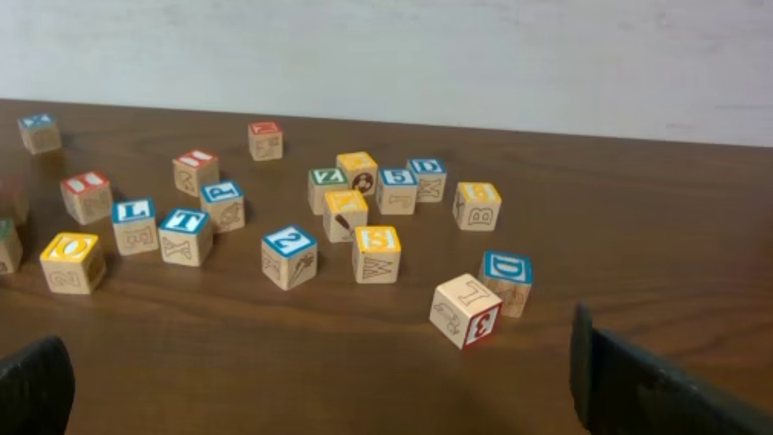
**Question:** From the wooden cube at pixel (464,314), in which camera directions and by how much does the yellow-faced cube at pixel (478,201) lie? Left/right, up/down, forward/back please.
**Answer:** 4.2 cm to the right, 6.8 cm up, 10.5 cm forward

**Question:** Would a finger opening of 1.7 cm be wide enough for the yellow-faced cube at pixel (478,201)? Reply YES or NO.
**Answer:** NO

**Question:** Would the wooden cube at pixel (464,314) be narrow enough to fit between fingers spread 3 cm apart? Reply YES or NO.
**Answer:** NO

